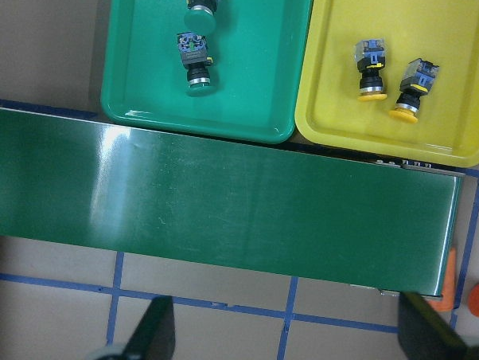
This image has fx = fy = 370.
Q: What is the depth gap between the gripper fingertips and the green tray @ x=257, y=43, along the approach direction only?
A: 36.2cm.
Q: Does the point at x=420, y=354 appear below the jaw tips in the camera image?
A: Yes.
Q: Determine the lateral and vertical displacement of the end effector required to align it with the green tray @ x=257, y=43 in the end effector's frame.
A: 1.2cm to the left and 18.8cm up.
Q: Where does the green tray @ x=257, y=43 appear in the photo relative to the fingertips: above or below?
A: Above.
